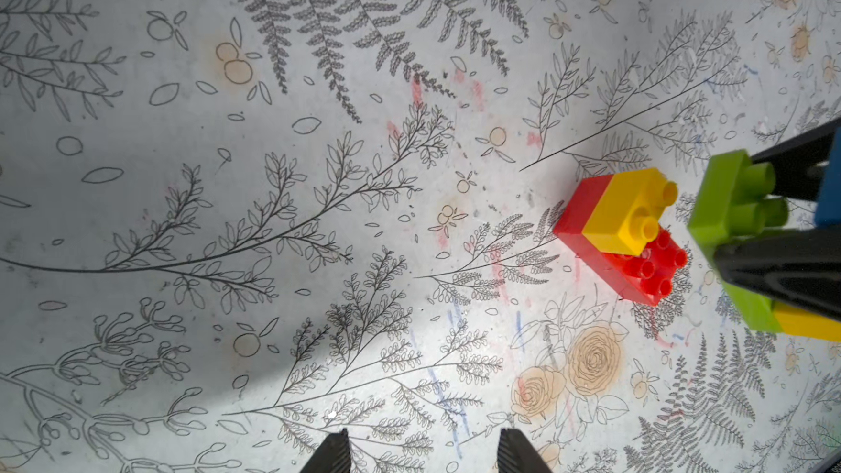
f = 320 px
As viewed from the wrist camera, by how much is the red studded plastic brick at (646, 270) above or below the gripper's line? Use a full sentence.
Answer:
In the gripper frame, the vertical correction needed to align with the red studded plastic brick at (646, 270) is 1.8 cm up.
Where does the small yellow plastic brick at (620, 217) sit, left or right, with respect to the gripper? Use a full sentence.
Answer:
Aligning the TCP with the small yellow plastic brick at (620, 217) requires a shift to the right.
How far is the small yellow plastic brick at (620, 217) beyond where the jaws currently end, along the gripper axis? Use a full sentence.
Answer:
The axial distance from the jaws to the small yellow plastic brick at (620, 217) is 6.4 cm.
Must the end effector translate rightward to align with the red studded plastic brick at (646, 270)? Answer yes or no.
Answer:
Yes
Looking at the wrist feed, should the fingers be moved up or down to point at the small yellow plastic brick at (620, 217)? Use a full sentence.
Answer:
To point straight at the small yellow plastic brick at (620, 217), the robot's hand shifts in its camera picture up.
